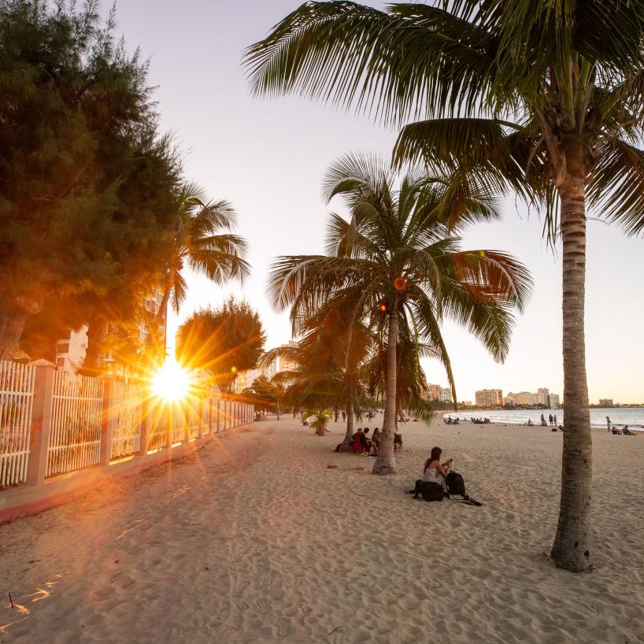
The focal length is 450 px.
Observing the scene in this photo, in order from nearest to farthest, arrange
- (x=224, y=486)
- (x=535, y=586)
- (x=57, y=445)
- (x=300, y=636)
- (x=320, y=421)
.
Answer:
1. (x=300, y=636)
2. (x=535, y=586)
3. (x=57, y=445)
4. (x=224, y=486)
5. (x=320, y=421)

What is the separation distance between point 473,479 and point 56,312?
12587 millimetres

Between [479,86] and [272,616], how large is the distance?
5.73 m

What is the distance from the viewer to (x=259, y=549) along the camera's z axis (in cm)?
567

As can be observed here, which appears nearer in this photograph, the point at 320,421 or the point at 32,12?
the point at 32,12

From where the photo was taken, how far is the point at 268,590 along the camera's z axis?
173 inches

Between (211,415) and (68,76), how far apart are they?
16.2 metres

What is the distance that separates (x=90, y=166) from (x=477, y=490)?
11304mm

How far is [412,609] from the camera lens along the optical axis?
4010mm

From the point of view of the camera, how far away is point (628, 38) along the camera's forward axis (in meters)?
3.84

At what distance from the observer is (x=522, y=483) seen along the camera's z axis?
35.8 ft

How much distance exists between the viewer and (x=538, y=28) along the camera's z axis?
12.6 ft

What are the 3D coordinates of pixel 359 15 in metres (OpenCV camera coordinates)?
(0.41, -3.30, 4.83)

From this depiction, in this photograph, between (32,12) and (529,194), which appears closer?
(529,194)

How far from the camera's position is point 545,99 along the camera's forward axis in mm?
4673

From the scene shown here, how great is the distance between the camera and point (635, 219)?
6316mm

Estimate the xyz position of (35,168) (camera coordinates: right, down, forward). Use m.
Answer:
(-5.83, -3.12, 9.31)

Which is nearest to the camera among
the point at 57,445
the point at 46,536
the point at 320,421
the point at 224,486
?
the point at 46,536

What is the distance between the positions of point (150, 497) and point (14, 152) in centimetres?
745

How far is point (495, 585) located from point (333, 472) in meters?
8.05

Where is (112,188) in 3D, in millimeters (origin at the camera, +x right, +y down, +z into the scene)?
(-4570, -2910, 9922)

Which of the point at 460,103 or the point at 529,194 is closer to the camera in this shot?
the point at 460,103

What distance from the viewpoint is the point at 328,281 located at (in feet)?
37.7
